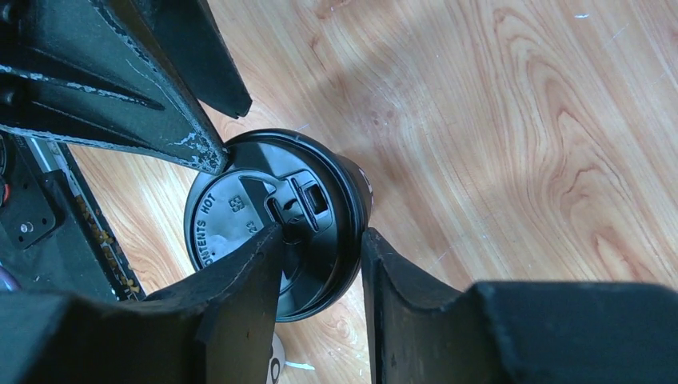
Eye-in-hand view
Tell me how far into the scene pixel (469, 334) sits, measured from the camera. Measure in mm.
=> 34
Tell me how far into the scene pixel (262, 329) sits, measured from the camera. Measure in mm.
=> 105
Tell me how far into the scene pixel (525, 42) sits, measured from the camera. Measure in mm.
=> 219
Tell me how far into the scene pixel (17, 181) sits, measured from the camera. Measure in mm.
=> 342
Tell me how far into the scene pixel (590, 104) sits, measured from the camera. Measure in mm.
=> 214
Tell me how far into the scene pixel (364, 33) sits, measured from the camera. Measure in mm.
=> 245
